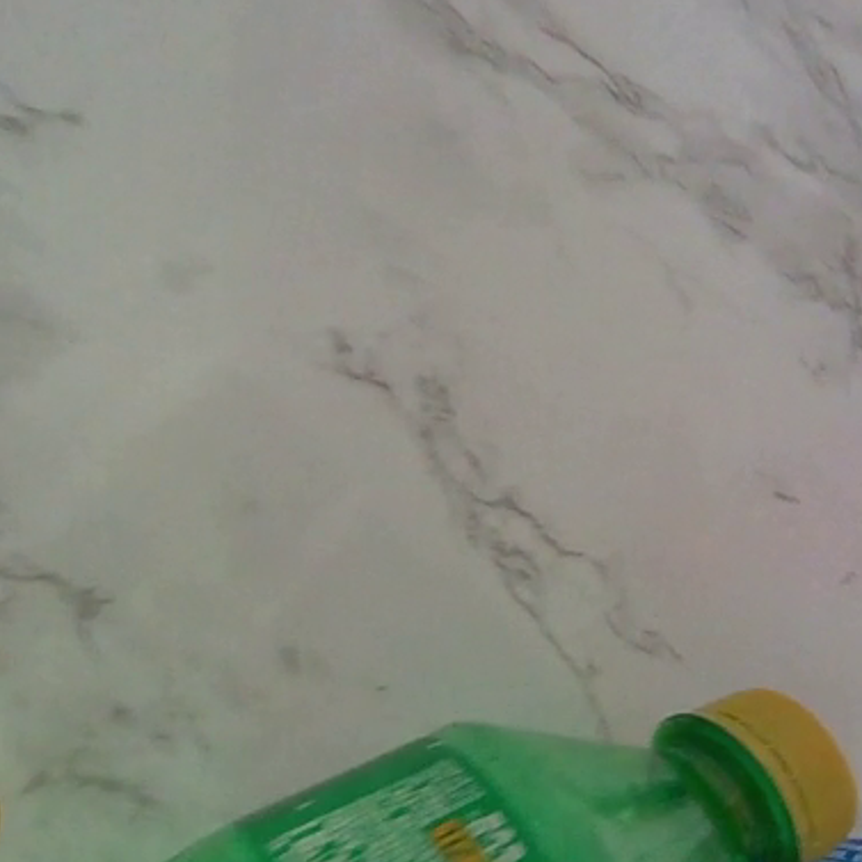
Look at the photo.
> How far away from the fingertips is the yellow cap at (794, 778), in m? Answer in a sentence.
From the end effector fingertips to the yellow cap at (794, 778) it is 0.07 m.
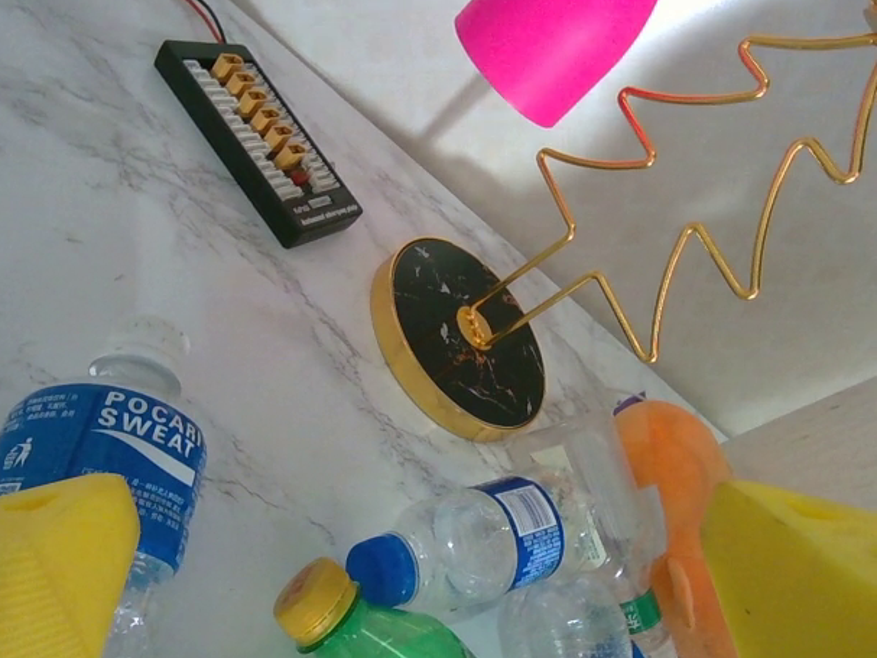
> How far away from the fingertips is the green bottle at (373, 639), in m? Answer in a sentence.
From the end effector fingertips to the green bottle at (373, 639) it is 0.15 m.
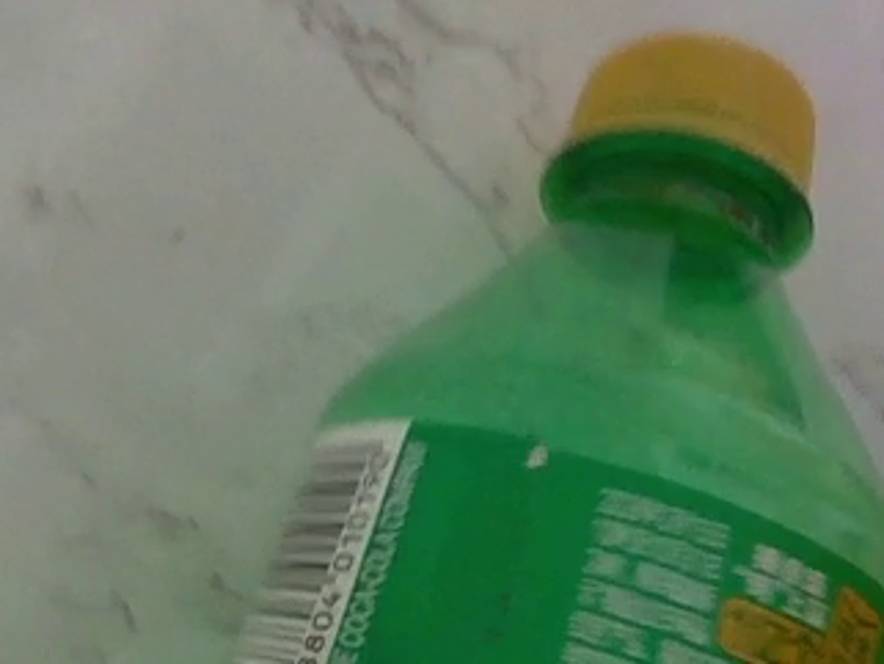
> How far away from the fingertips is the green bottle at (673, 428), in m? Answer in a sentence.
From the end effector fingertips to the green bottle at (673, 428) it is 0.03 m.
